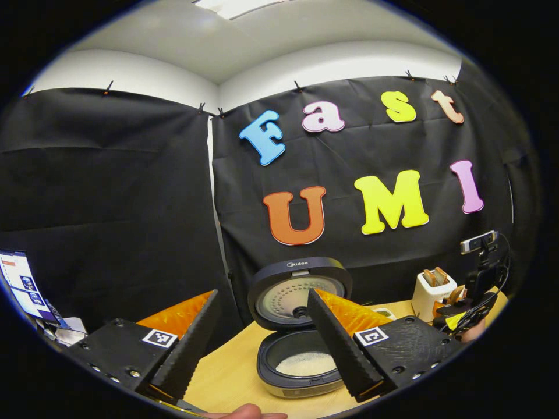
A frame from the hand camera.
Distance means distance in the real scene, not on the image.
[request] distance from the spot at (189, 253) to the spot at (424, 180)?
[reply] Somewhere around 119.5 cm.
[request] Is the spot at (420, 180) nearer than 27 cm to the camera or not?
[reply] No
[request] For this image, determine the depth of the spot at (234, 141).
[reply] I'd estimate 104.1 cm.
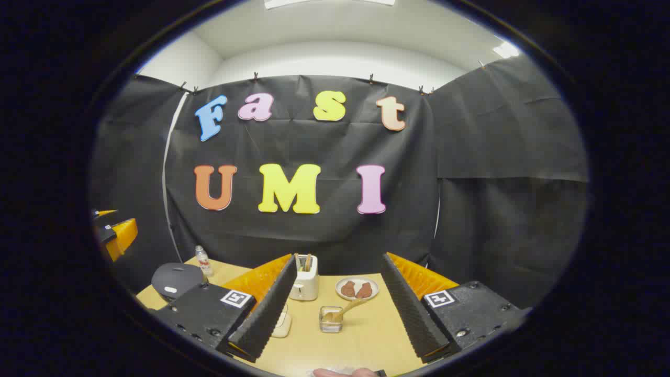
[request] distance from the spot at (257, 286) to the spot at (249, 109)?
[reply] Somewhere around 118.3 cm.
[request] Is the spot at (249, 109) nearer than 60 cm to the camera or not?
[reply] No
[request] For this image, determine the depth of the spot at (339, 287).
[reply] I'd estimate 67.0 cm.
